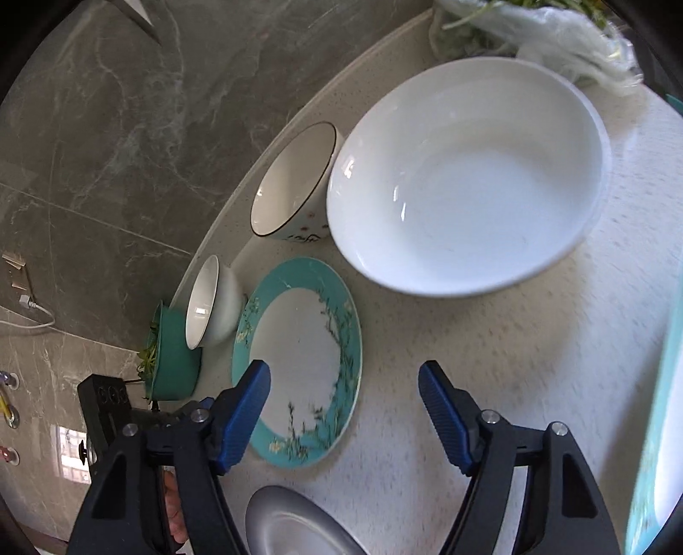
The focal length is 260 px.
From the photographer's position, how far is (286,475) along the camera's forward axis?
0.200m

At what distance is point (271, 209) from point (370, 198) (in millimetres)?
118

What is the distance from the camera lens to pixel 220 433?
0.210ft

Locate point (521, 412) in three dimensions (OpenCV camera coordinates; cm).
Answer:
(8.9, 5.7, 9.6)

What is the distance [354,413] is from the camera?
16.7cm

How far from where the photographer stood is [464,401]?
74 millimetres

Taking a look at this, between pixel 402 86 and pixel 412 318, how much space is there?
0.546ft

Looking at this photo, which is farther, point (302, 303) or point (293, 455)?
point (302, 303)

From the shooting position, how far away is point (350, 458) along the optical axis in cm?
15.8

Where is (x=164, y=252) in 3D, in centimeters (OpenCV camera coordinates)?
(-29.7, -7.3, 36.1)

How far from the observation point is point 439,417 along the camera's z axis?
80mm

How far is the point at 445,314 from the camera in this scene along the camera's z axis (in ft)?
0.462

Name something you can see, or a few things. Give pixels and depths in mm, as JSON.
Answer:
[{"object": "small flowered bowl", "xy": [295, 183], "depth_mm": 254}]

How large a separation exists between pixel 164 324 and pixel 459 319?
42.4 centimetres

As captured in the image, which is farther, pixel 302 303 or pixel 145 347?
pixel 145 347

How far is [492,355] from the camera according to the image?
0.115m

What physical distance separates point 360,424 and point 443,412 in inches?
3.95

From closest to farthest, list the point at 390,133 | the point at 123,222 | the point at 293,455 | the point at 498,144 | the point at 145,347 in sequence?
the point at 498,144 → the point at 390,133 → the point at 293,455 → the point at 123,222 → the point at 145,347
